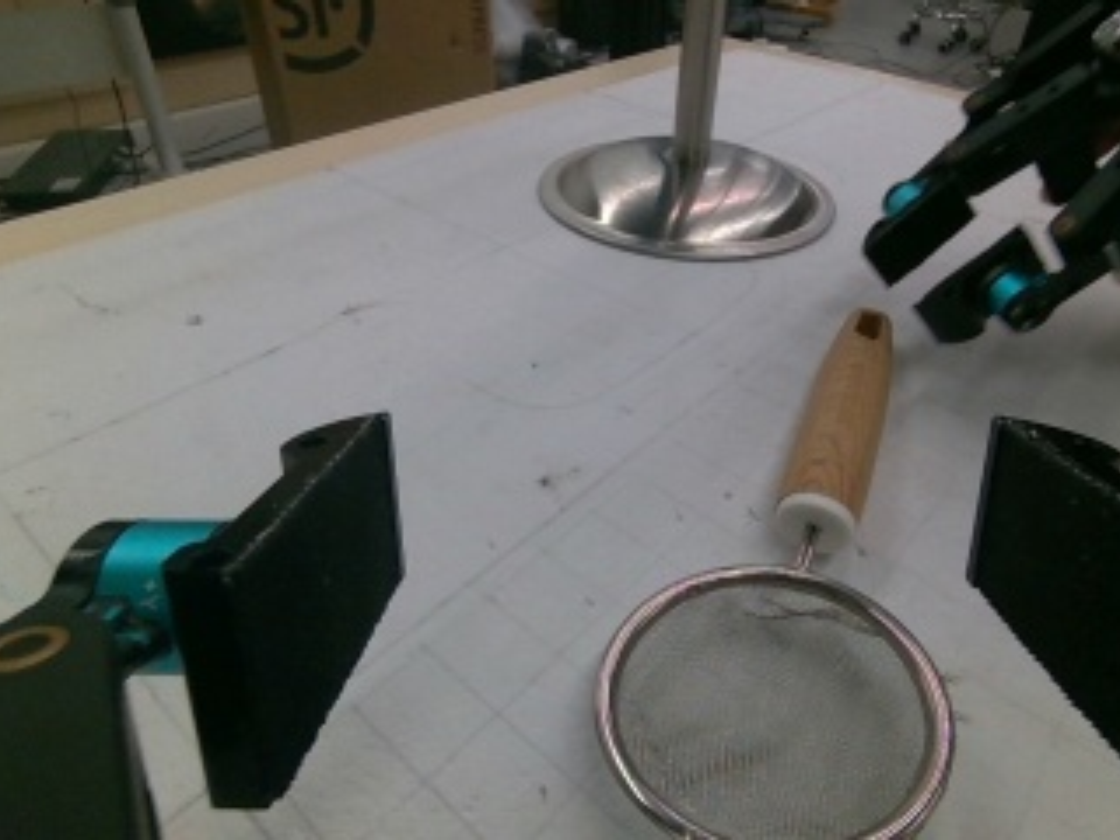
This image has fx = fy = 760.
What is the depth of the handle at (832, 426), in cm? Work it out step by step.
Real size: about 2.2 cm
Opposite edges: (801, 417), (875, 440)
Apparent size = sqrt((875 - 801)^2 + (440 - 417)^2) = 77 px
Depth = focal length * real size / apparent size = 760 * 2.2 / 77 = 21.7 cm
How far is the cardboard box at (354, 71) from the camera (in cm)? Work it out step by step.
Real size: about 54.1 cm
Opposite edges: (257, 71), (495, 71)
Apparent size = 495 - 257 = 238 px
Depth = focal length * real size / apparent size = 760 * 54.1 / 238 = 172.8 cm
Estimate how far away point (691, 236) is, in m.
0.342
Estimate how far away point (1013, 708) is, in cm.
17.1
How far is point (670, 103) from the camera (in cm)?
50.8
